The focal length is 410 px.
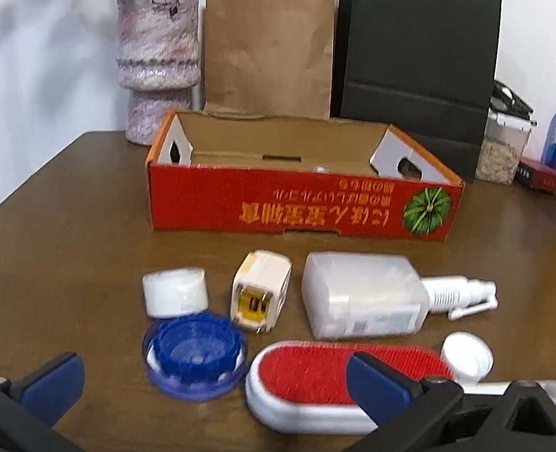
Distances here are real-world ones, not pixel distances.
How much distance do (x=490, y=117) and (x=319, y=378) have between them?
578 millimetres

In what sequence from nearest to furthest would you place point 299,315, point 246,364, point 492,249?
point 246,364
point 299,315
point 492,249

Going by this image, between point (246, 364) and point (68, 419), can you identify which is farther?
point (246, 364)

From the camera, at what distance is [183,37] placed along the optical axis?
1.805 ft

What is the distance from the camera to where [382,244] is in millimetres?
422

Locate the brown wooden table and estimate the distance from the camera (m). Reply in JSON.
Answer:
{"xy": [9, 272], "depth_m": 0.306}

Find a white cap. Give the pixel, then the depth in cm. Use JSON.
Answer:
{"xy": [176, 292], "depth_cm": 26.1}

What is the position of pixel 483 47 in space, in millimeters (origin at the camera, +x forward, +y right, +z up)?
(554, 334, 282)

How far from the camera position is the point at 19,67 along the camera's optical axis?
63.8 centimetres

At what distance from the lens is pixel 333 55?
24.08 inches

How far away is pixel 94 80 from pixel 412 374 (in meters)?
0.700

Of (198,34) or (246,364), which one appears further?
(198,34)

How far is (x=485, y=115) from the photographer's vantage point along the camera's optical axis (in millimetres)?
603

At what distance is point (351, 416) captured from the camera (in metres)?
0.206

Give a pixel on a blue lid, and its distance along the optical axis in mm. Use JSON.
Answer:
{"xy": [195, 355], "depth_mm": 234}

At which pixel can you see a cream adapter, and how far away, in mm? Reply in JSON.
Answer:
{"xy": [261, 298], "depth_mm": 273}

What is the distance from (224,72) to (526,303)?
1.757ft

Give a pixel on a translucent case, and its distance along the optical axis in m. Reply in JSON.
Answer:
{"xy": [362, 294], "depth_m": 0.277}

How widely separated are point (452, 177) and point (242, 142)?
0.987ft

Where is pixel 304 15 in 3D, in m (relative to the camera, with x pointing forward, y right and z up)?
(0.580, 0.050, 0.324)

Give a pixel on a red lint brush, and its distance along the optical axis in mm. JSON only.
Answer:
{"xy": [329, 383], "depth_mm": 216}

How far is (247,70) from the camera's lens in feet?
2.022

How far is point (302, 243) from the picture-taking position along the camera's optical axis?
1.320 ft
